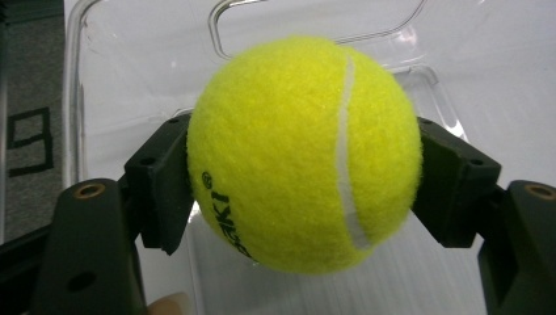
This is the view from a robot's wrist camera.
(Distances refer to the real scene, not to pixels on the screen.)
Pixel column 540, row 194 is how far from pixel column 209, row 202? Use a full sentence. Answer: Between pixel column 209, row 202 and pixel column 540, row 194, the distance is 78 millimeters.
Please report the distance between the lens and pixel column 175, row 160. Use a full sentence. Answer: The image puts pixel column 175, row 160 at a depth of 80 millimeters.
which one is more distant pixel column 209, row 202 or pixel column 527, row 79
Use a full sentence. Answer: Comparing pixel column 209, row 202 with pixel column 527, row 79, the object at greater depth is pixel column 527, row 79.
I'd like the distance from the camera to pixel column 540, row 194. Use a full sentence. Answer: The camera's distance to pixel column 540, row 194 comes out to 68 millimeters.
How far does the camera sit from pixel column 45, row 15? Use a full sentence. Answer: Pixel column 45, row 15 sits 954 millimeters from the camera.
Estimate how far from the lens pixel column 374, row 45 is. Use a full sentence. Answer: Relative to the camera, pixel column 374, row 45 sits at a depth of 165 millimeters.
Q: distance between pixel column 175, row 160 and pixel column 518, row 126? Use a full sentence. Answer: Between pixel column 175, row 160 and pixel column 518, row 126, the distance is 175 millimeters.
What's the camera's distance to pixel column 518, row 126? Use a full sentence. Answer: Seen from the camera, pixel column 518, row 126 lies at a depth of 152 millimeters.
